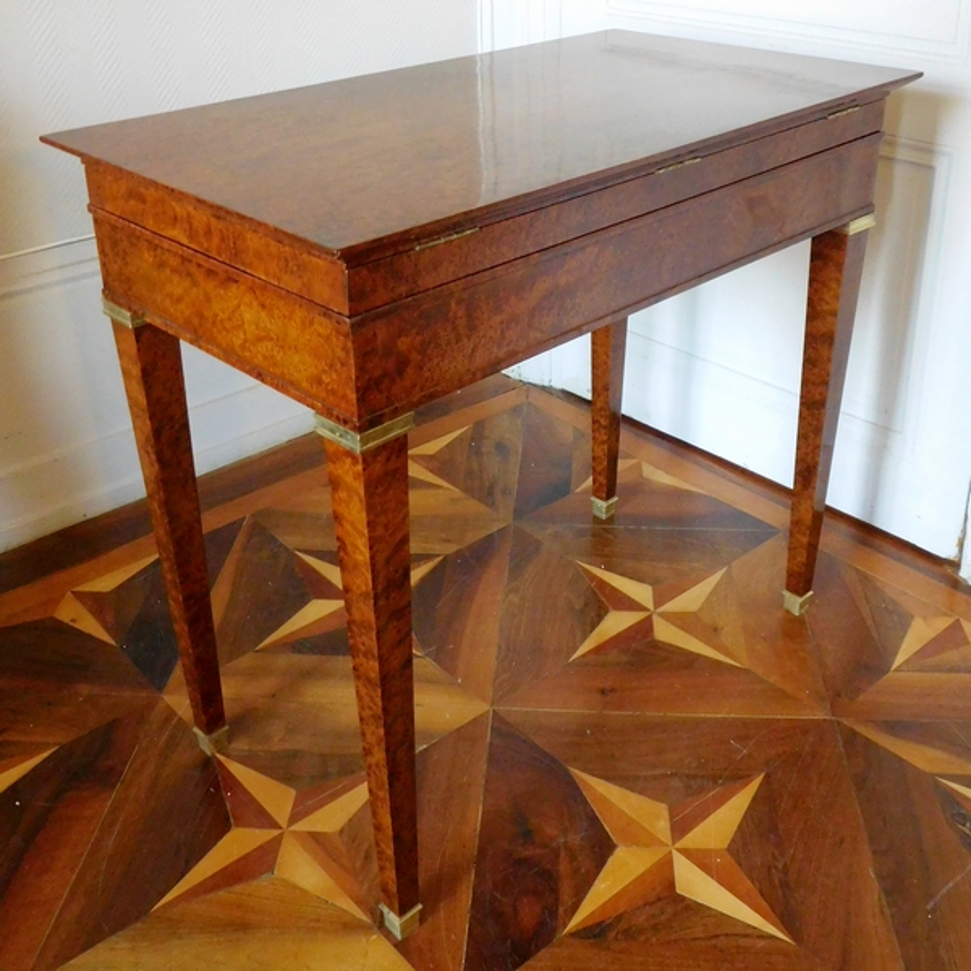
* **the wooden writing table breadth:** 0.8m
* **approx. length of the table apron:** 0.9m
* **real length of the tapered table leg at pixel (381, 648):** 0.6m
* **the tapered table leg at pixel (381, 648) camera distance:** 2.0m
